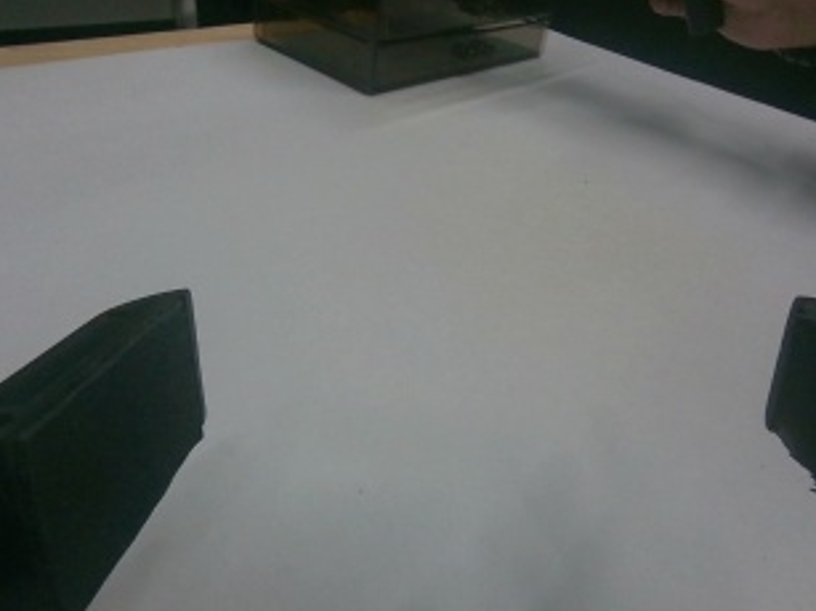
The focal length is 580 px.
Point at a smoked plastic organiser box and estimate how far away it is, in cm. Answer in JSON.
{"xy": [389, 30], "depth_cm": 38.9}
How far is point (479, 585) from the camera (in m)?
0.149
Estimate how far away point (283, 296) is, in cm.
22.6
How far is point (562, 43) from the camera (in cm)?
60.1
